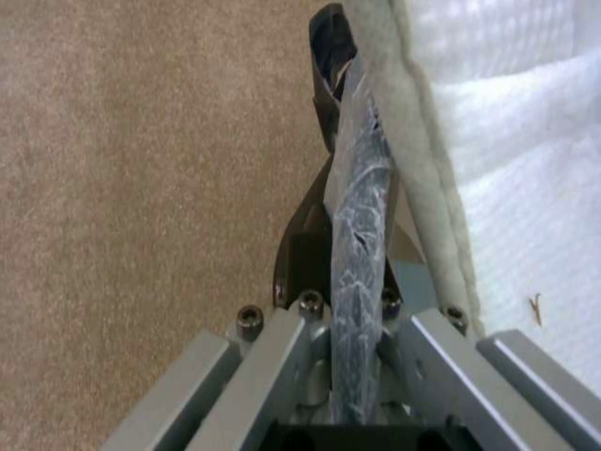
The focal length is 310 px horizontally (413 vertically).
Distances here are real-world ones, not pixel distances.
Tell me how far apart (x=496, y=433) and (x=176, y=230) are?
38.2cm

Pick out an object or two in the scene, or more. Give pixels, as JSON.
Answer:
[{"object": "white slipper", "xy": [525, 188]}]

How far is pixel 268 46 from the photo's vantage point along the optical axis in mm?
488

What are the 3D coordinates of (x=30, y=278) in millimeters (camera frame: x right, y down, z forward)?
(-306, 43, 345)

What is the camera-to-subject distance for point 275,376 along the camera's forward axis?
72mm

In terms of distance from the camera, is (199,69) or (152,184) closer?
(152,184)

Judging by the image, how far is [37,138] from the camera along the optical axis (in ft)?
1.267

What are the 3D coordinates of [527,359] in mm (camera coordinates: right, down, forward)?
(56, 24, 75)

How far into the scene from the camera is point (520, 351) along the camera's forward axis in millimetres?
77

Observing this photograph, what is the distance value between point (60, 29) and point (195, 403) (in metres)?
0.537

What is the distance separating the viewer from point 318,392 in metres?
0.098

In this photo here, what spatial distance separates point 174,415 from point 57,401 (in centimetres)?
36.4

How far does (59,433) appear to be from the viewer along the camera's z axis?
320mm

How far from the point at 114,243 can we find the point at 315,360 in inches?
14.01

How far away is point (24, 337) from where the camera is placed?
12.97 inches

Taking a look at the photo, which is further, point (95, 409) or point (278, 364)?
point (95, 409)

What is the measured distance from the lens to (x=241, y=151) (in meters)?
0.431

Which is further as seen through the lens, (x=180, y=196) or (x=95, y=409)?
(x=180, y=196)
